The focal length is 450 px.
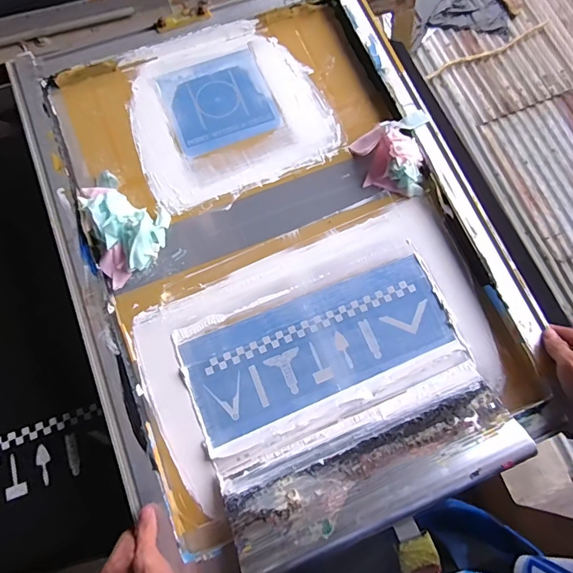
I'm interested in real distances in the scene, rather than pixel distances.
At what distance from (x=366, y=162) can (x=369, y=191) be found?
0.137 feet

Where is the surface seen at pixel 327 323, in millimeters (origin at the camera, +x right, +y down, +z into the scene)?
(54, 48, 582)

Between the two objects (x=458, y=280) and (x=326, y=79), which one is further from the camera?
(x=326, y=79)

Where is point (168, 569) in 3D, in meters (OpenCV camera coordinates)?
(-0.118, 0.284, 0.459)

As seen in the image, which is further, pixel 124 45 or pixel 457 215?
pixel 124 45

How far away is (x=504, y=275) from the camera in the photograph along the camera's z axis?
57.5cm

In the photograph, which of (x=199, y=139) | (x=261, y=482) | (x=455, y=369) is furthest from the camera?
(x=199, y=139)

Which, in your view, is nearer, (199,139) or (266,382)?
(266,382)

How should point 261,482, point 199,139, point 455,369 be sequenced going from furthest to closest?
point 199,139, point 455,369, point 261,482

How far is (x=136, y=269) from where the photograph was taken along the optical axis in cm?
59.3

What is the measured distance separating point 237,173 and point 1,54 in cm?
58.9

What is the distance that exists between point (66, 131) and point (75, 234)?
0.18 m

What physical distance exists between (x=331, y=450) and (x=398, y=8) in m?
0.84

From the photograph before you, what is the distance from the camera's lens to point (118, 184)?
630mm

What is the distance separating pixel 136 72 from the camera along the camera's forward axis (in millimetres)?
689

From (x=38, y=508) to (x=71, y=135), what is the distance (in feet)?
1.65

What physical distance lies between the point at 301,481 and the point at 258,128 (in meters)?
0.48

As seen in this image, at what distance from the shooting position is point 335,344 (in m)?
0.58

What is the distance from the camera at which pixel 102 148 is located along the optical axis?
0.65 meters

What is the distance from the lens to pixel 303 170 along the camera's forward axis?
642mm

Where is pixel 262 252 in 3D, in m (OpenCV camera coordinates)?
(-0.032, -0.046, 0.606)

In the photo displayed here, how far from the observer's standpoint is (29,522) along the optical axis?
0.57 metres

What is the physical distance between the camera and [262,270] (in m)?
0.60
